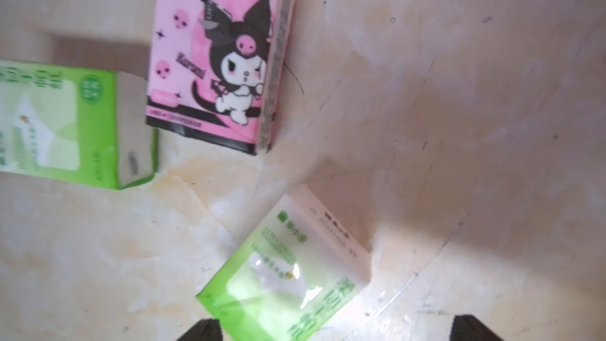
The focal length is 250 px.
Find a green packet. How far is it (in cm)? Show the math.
Location: (297, 270)
Edges: (247, 238), (325, 322)
Span in pixels = sqrt((325 - 247)^2 + (322 - 238)^2) = 115 px
Physical span: about 5.0 cm
Depth = focal length * physical span / span in pixels = 250 * 5.0 / 115 = 10.9 cm
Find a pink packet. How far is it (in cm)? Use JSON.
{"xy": [222, 17], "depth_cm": 10.1}
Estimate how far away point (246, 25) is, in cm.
10.1
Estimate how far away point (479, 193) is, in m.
0.122
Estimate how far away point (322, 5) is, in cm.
11.9
